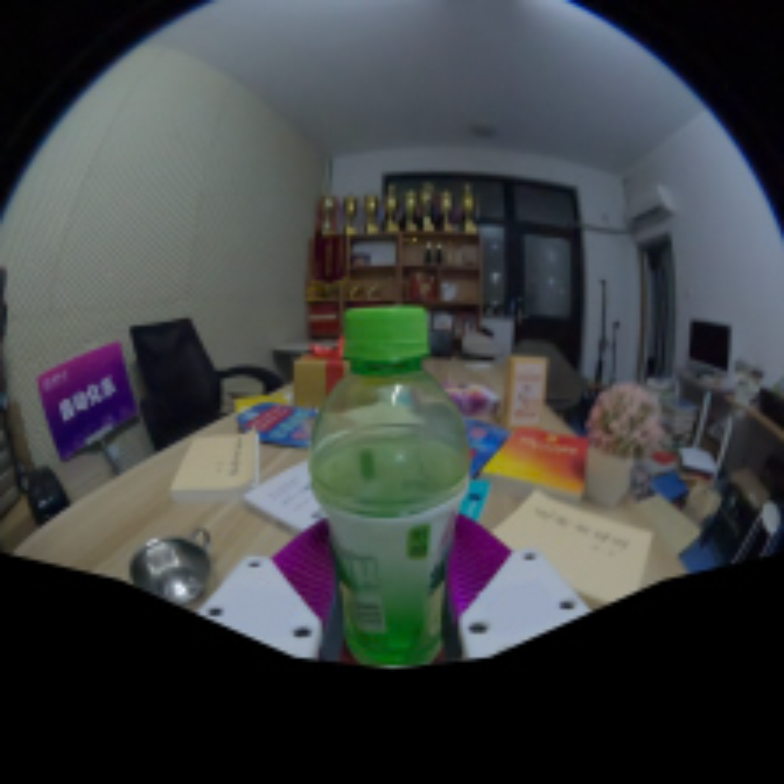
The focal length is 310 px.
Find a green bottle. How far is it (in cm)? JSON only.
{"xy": [390, 460], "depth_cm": 8.6}
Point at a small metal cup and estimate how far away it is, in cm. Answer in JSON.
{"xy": [176, 568], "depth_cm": 16.4}
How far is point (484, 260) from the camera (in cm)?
298.5
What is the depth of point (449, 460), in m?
0.091
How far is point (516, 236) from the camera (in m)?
2.862
